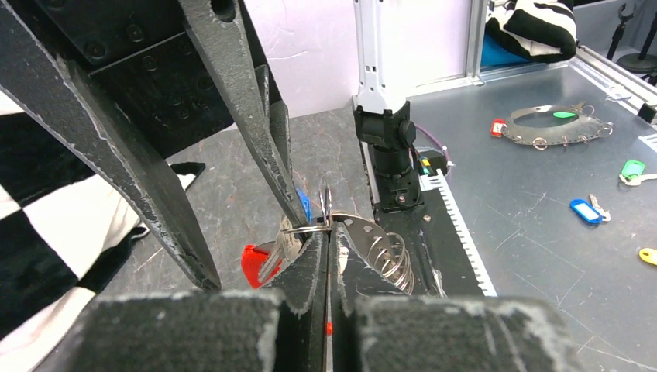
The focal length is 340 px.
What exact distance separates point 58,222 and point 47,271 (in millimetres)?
72

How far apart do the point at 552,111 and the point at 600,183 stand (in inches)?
8.03

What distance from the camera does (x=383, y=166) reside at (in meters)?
0.577

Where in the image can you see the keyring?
(307, 229)

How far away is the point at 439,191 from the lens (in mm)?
563

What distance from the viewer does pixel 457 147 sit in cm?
63.8

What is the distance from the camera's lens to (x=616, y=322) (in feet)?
1.222

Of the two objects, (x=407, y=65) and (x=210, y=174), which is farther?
(x=407, y=65)

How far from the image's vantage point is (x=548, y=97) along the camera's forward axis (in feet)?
2.296

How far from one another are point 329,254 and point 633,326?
0.441 m

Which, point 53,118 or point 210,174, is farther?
point 210,174

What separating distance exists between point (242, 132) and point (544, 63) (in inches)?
35.91

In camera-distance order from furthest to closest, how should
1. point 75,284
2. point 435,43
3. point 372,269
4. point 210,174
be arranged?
point 435,43, point 210,174, point 75,284, point 372,269

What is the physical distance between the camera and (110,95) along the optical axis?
129mm

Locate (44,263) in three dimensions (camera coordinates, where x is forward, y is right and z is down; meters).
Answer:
(0.489, -0.427, 0.113)

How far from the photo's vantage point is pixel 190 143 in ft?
0.529

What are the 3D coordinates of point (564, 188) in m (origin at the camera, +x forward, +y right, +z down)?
(0.519, 0.361, 0.002)

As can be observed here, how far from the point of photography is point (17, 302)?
1.537ft
